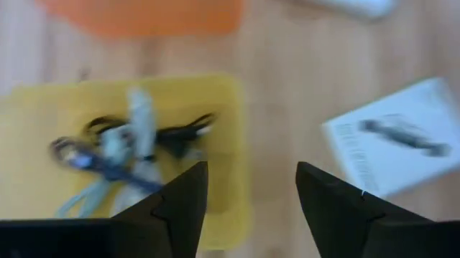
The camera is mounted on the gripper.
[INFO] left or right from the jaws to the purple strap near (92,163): left
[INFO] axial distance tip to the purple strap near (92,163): 0.083 m
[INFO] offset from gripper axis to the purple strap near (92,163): 0.133 m to the left, 0.040 m down
